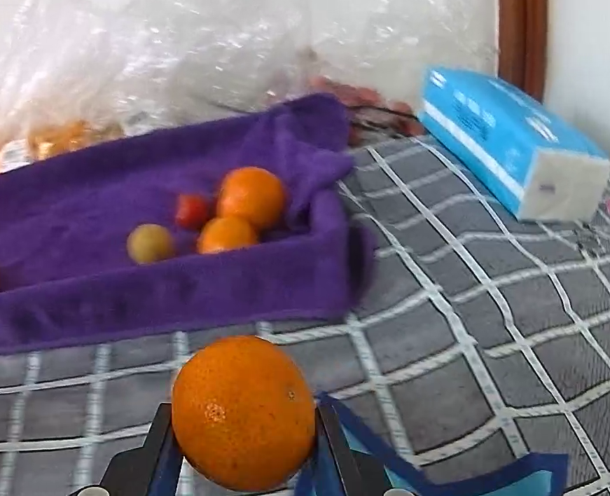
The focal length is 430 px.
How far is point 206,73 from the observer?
1.228 feet

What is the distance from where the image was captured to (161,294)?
19.3cm

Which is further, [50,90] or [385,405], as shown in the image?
[50,90]

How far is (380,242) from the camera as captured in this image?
23.9 cm

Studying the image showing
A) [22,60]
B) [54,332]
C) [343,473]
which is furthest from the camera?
[22,60]

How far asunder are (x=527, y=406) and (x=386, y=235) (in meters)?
0.13

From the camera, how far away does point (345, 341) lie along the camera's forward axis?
7.61 inches

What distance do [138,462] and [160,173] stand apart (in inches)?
11.90

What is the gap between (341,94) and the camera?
41.3 cm

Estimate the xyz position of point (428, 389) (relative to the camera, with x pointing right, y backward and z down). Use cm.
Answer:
(5.2, -16.4, 5.5)

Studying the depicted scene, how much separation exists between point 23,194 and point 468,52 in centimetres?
48.0

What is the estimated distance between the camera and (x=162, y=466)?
0.258 feet

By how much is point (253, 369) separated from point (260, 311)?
10.6 cm

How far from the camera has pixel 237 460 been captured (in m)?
0.09

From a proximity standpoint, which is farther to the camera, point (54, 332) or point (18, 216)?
point (18, 216)

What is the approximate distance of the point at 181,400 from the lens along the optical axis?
3.68 inches

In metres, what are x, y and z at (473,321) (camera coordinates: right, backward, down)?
(0.080, -0.190, 0.032)

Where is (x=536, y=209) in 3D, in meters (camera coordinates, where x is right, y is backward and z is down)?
(0.155, -0.259, -0.030)

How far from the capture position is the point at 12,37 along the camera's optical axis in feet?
1.15

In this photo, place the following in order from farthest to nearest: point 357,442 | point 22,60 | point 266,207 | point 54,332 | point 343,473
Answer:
point 22,60, point 266,207, point 54,332, point 357,442, point 343,473

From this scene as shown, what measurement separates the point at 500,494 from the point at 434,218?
17.7 cm

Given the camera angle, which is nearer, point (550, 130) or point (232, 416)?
point (232, 416)
